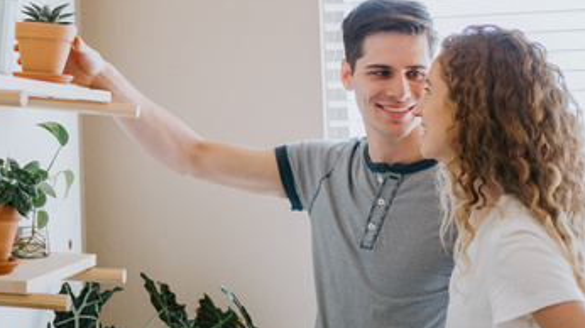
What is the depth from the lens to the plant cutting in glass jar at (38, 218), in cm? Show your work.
Opposite edges: (61, 124), (33, 258)
Actual span across the view ≈ 24.5 cm
Apparent span = sqrt((61 - 33)^2 + (258 - 124)^2) = 137 px
Focal length ≈ 860 px
Distance from the camera = focal length * actual span / apparent span = 860 * 24.5 / 137 = 153.8 cm
